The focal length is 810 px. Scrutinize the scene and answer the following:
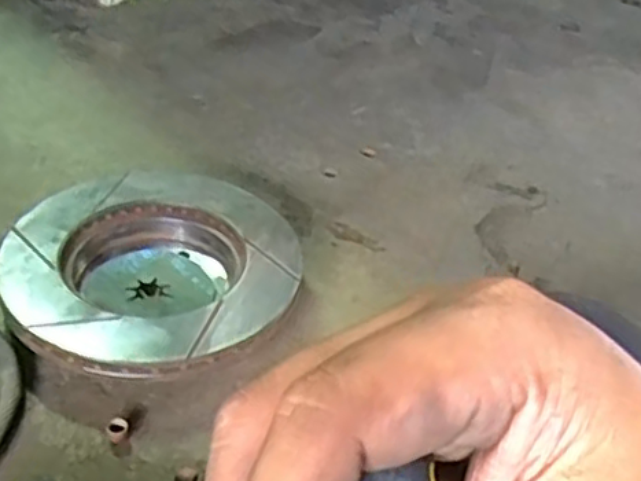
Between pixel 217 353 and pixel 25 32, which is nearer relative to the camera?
pixel 217 353

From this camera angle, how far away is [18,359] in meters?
0.642

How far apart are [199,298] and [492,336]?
0.603 m

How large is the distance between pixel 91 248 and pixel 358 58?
0.570 meters

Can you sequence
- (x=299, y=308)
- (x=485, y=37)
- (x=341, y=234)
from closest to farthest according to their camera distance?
(x=299, y=308)
(x=341, y=234)
(x=485, y=37)

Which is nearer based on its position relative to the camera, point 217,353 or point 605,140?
point 217,353

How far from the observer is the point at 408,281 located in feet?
2.567

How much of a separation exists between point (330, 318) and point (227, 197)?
158 millimetres

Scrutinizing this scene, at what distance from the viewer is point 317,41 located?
1.215 meters

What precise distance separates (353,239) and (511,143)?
0.298 metres

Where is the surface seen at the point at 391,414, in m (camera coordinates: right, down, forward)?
(0.012, 0.028, 0.131)

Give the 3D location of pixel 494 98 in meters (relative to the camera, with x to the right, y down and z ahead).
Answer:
(0.240, -0.195, 1.112)

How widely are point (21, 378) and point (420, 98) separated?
0.666 m

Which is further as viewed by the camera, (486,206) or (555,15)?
(555,15)

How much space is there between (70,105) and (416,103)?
443 mm

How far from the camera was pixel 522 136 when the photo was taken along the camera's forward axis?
103.6cm

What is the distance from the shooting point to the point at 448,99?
3.585 ft

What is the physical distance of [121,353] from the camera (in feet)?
2.025

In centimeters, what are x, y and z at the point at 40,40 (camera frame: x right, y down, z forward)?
(-38.8, -27.7, 112.3)

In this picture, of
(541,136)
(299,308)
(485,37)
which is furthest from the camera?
(485,37)

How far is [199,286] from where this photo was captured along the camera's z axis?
736 mm

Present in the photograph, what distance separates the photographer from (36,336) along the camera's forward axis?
62.3cm

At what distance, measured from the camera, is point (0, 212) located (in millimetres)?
811
